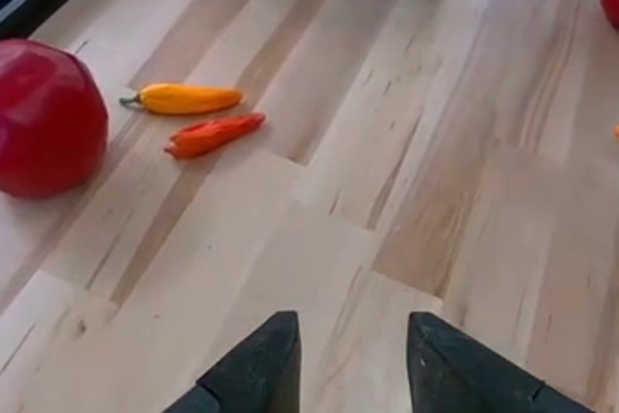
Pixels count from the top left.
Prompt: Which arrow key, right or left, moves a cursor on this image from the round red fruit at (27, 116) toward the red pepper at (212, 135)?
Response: Right

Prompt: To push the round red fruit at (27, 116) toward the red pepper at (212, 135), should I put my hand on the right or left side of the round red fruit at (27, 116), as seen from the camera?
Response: Left

